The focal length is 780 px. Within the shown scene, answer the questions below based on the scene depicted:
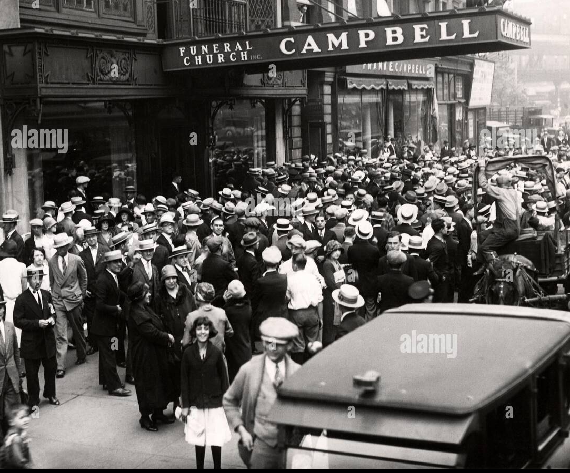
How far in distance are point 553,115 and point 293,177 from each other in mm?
37174

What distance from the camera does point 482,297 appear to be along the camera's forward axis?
10476 millimetres

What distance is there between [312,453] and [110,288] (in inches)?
221

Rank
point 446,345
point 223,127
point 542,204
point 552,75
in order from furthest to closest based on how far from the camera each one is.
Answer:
1. point 552,75
2. point 223,127
3. point 542,204
4. point 446,345

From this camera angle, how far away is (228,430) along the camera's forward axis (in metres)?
7.17

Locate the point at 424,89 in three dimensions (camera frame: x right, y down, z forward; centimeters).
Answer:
(652, -690, 3650)

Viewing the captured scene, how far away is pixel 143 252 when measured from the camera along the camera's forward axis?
10092 mm

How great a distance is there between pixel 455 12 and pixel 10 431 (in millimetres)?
11583

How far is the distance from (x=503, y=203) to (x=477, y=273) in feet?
4.35

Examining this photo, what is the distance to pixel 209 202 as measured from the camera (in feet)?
46.2

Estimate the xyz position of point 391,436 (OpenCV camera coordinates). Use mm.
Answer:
(597, 1122, 4372)

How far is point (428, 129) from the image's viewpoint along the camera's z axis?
1475 inches

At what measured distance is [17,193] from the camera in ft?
47.5

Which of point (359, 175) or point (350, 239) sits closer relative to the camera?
point (350, 239)

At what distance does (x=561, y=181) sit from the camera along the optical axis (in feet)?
58.5

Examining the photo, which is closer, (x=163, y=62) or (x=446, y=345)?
(x=446, y=345)

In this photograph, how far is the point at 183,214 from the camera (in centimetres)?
1426

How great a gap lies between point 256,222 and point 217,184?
9962 mm

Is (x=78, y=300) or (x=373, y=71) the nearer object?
(x=78, y=300)

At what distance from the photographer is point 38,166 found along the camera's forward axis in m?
15.3

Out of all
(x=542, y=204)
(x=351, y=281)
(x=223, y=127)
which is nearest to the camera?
(x=351, y=281)

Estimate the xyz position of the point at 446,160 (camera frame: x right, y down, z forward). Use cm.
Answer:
(530, -250, 2571)

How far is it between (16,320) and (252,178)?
35.8 feet
